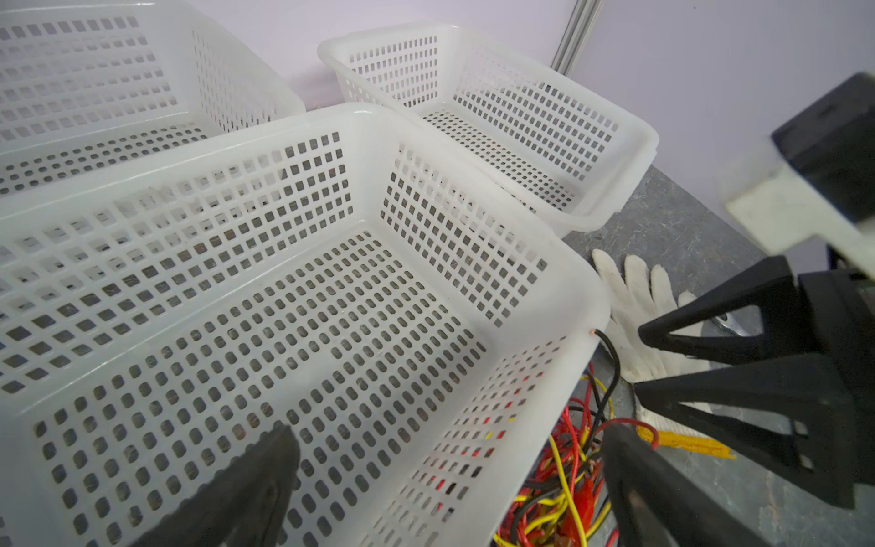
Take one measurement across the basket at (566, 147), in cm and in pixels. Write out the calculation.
True span ≈ 35.4 cm
Opposite edges: (369, 30), (629, 196)
Span in pixels = √((629 - 369)² + (196 - 30)²) = 308 px
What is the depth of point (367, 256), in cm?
30.4
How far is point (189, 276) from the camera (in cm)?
22.8
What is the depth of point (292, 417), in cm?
21.9
